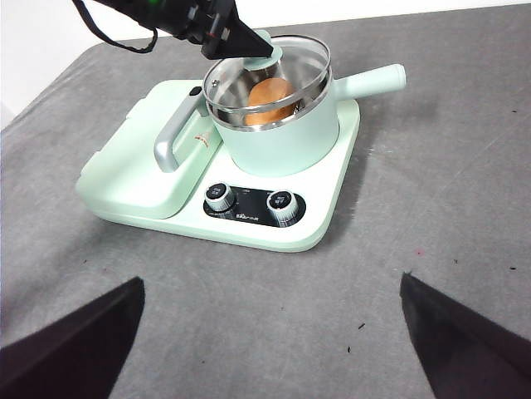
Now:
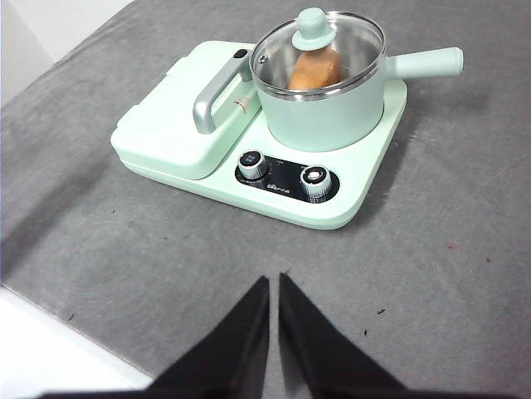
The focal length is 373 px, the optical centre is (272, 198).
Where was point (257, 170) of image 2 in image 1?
[225, 202]
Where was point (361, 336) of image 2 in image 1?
[345, 353]
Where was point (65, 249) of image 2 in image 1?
[38, 307]
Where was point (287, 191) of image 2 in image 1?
[256, 219]
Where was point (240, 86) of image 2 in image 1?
[199, 122]
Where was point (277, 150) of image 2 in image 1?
[242, 179]
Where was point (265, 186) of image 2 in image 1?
[235, 216]
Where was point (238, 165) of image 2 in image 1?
[205, 199]
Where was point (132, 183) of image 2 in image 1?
[102, 229]
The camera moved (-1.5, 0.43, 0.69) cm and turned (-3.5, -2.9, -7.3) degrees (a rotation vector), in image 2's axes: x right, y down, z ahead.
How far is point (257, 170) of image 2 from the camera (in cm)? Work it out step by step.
In image 1: (225, 202)
Lens distortion: small
With the camera's turn undone = (225, 202) rotated by (3.5, 2.9, 7.3) degrees = (245, 175)
Shift in x = 245 - 257 = -12 px
Pixels from centre = 245 - 272 = -27 px
Depth = (focal length * move right - pixels from centre * move ahead) / shift = (373 * (-1.5) - (-27) * 0.69) / (-12) = (-559.5 - (-18.63)) / (-12) = -540.87 / (-12) = 45.1 cm
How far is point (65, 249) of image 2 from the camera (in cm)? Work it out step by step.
In image 1: (38, 307)
Lens distortion: small
With the camera's turn undone = (38, 307) rotated by (3.5, 2.9, 7.3) degrees = (56, 252)
Shift in x = 56 - 65 = -9 px, too small to triangulate
Estimated depth ≈ 52.7 cm
